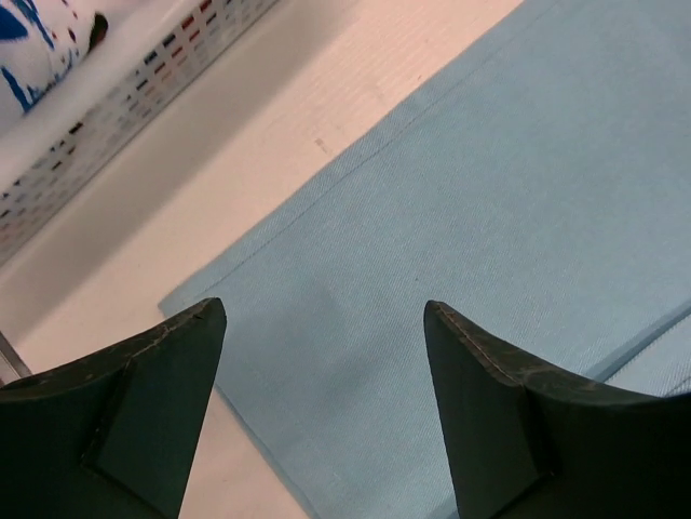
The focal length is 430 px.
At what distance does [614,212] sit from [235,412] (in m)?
0.24

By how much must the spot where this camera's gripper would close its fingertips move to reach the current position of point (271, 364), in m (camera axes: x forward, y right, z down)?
(0.089, -0.032, 0.040)

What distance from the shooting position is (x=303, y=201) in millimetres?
240

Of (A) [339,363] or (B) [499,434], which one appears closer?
(B) [499,434]

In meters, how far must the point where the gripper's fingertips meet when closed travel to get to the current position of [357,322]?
0.09

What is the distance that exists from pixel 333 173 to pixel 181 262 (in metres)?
0.10

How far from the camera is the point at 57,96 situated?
0.14 m

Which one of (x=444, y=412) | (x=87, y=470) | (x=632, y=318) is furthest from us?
(x=632, y=318)

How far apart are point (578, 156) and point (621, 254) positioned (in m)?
0.06

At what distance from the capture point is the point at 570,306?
23.2 centimetres

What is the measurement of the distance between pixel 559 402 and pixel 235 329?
7.89 inches

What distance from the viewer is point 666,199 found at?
23.1cm

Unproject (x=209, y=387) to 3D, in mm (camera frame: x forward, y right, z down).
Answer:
(138, -42, 41)

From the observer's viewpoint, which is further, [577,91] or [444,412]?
[577,91]

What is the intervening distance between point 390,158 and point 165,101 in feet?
0.42

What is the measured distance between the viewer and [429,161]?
237 mm

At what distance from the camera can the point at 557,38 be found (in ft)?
0.78

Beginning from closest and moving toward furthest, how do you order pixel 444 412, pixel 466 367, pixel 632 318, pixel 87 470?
1. pixel 87 470
2. pixel 466 367
3. pixel 444 412
4. pixel 632 318

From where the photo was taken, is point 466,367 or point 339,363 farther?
point 339,363

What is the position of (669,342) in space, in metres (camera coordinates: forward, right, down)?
(0.226, 0.179, 0.042)

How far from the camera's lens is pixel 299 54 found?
0.24m

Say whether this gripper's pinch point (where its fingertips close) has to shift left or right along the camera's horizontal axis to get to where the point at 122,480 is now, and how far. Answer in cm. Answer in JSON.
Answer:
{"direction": "left", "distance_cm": 3.8}

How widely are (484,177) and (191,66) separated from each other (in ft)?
0.55

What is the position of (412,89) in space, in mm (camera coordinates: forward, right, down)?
(239, 43, -99)

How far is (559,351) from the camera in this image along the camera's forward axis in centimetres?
23.1

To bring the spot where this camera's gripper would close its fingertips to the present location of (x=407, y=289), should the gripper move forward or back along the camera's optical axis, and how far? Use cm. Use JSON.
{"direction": "forward", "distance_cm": 8.6}

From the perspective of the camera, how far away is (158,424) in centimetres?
10.0
